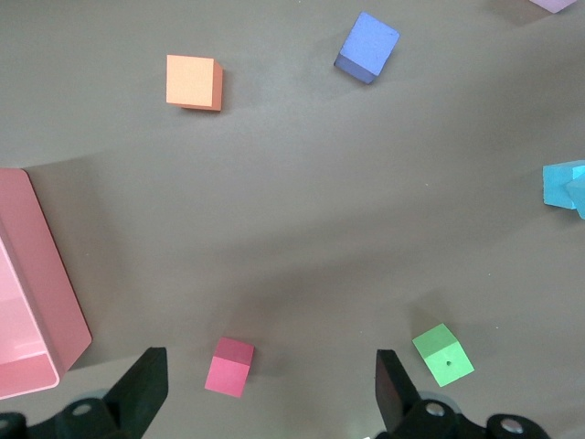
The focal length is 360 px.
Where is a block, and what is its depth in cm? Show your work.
Pixel: (364, 54)
Edge pixels: (347, 37), (387, 60)
Size in the image = √((387 - 347)² + (60 - 37)²) = 46 px
Actual size ≈ 5.9 cm
Distance = focal length × actual size / size in the image = 360 × 5.9 / 46 = 46.2 cm
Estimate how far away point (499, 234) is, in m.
0.568
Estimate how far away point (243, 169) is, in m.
0.543
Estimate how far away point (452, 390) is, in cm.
62.4
